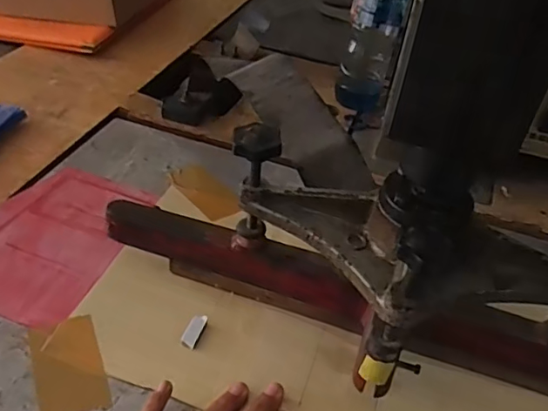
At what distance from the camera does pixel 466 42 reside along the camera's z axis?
259mm

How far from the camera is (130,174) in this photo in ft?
1.943

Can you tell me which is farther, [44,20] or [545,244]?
[44,20]

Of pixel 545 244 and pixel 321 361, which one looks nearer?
pixel 321 361

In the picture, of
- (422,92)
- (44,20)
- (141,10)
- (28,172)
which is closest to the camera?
(422,92)

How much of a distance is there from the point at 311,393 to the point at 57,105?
49.5cm

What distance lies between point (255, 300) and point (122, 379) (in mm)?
127

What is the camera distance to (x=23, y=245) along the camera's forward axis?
1.618ft

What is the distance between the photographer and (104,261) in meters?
0.485

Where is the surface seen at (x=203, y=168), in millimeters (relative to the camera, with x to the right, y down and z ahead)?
(-82, -43, 616)

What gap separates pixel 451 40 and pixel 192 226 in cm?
25.2

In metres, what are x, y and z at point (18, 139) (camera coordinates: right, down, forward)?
(-0.291, -0.075, 0.606)

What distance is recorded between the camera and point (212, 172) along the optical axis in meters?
0.615

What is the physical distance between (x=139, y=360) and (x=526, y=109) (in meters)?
0.315

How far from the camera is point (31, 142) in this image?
0.608m

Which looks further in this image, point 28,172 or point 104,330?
point 28,172

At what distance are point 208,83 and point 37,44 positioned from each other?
295 mm

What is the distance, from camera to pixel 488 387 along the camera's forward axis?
42.0 cm

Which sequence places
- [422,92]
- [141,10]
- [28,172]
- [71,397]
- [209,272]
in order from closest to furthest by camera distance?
[422,92], [71,397], [209,272], [28,172], [141,10]

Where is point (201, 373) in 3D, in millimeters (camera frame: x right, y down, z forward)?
(-55, 128, 404)

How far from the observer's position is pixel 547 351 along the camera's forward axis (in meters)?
0.381

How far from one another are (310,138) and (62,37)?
53.7 centimetres

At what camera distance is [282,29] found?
2.894 feet
